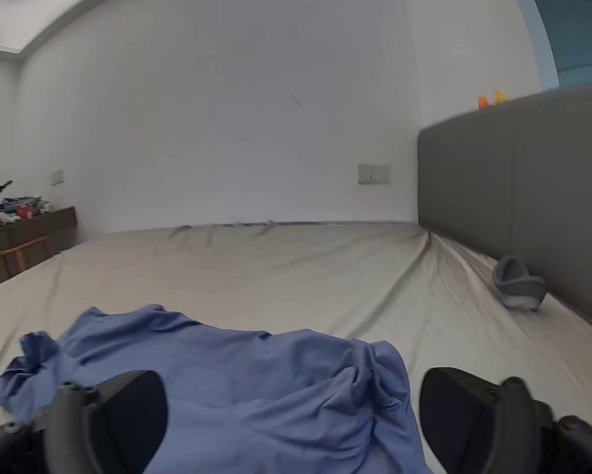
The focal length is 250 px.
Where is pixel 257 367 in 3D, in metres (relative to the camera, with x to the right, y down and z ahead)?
(-0.049, 0.166, 0.292)

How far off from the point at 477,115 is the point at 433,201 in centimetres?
49.5

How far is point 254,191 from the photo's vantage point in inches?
52.04

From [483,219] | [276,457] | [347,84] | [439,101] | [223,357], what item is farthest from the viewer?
[347,84]

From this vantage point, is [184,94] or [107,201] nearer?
[184,94]

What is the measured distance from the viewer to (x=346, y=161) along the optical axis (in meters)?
1.267

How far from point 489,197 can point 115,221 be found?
194.0 centimetres

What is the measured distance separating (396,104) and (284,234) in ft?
2.984

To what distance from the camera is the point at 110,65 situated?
1.129 m

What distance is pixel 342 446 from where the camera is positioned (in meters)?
0.187

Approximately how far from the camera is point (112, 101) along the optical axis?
1.197 m

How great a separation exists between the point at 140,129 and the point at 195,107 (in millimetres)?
385

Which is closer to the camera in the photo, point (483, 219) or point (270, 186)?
point (483, 219)

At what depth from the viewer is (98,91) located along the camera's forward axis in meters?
1.174

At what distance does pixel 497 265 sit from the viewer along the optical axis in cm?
49.4

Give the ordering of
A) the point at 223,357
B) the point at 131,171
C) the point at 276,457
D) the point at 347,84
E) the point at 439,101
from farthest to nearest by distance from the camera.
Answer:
1. the point at 131,171
2. the point at 347,84
3. the point at 439,101
4. the point at 223,357
5. the point at 276,457

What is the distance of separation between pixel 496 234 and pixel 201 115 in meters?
1.439

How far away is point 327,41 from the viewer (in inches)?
43.49

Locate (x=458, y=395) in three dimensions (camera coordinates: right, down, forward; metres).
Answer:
(0.052, 0.049, 0.059)

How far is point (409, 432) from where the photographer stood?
194 mm

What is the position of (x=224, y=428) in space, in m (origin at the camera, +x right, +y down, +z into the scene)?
(-0.075, 0.199, 0.208)

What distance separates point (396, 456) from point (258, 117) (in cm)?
138.0

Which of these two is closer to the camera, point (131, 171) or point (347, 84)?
point (347, 84)
